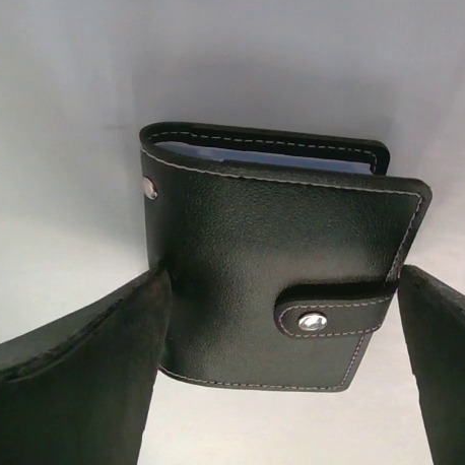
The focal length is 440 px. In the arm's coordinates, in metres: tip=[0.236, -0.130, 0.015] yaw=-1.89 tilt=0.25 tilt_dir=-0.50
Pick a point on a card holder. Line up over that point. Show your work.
Card holder: at (278, 241)
Going straight down, the gripper lands at: (284, 275)
Error right in the image ≈ -0.002 m
Error up in the image ≈ 0.022 m
Image right, in the arm's axes = (cos(yaw), sin(yaw)) = (cos(-1.89), sin(-1.89)) = (-0.314, -0.949)
Image up, in the arm's axes = (-sin(yaw), cos(yaw)) = (0.949, -0.314)
Move = error right × image right + error up × image up = -0.002 × (-0.314, -0.949) + 0.022 × (0.949, -0.314) = (0.022, -0.005) m
Goal = tip + move = (0.236, -0.130) + (0.022, -0.005) = (0.258, -0.135) m
Length of the move = √(0.022² + (-0.005)²) = 0.023 m
Lined up to begin with (within 0.02 m)? 0.023 ≥ 0.02, so no
